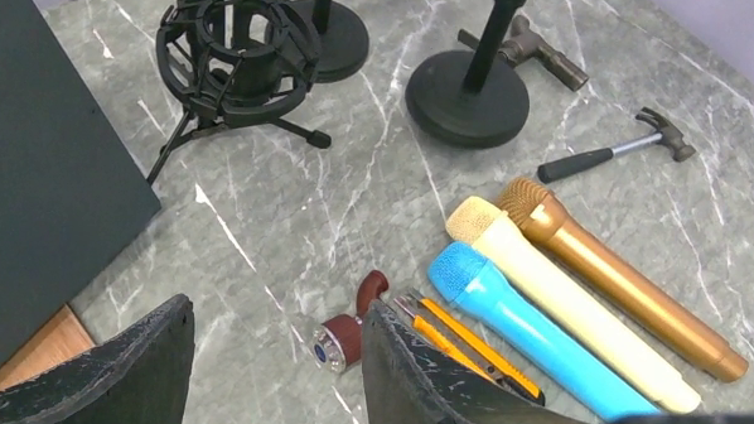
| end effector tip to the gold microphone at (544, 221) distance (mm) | 372 |
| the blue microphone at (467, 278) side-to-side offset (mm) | right 134 |
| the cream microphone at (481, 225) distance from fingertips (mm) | 331 |
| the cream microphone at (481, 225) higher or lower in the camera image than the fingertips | higher |
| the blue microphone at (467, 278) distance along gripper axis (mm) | 166 |
